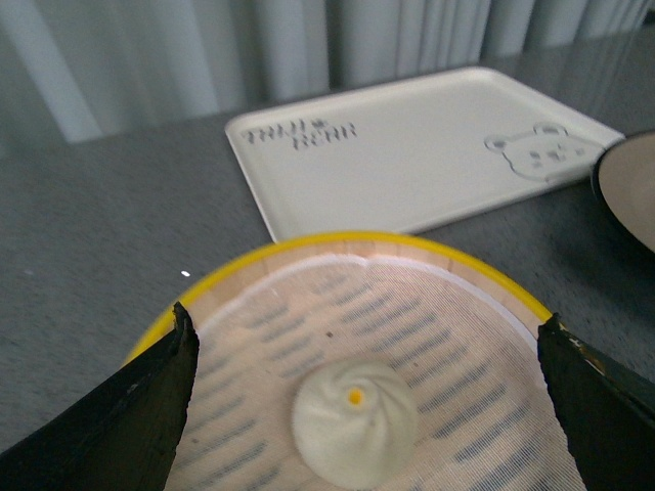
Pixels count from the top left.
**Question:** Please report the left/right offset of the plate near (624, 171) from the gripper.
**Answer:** 23.3 cm to the right

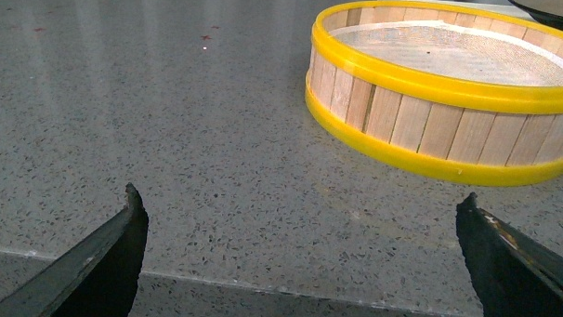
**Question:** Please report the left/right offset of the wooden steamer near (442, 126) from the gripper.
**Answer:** 9.7 cm to the right

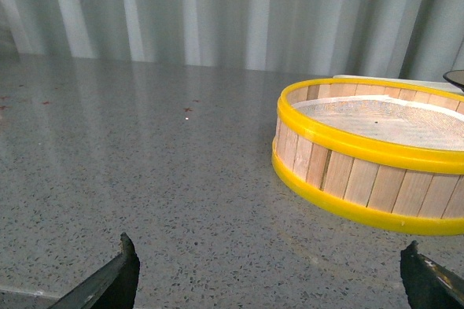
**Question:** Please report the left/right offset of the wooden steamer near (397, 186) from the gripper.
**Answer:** 10.2 cm to the right

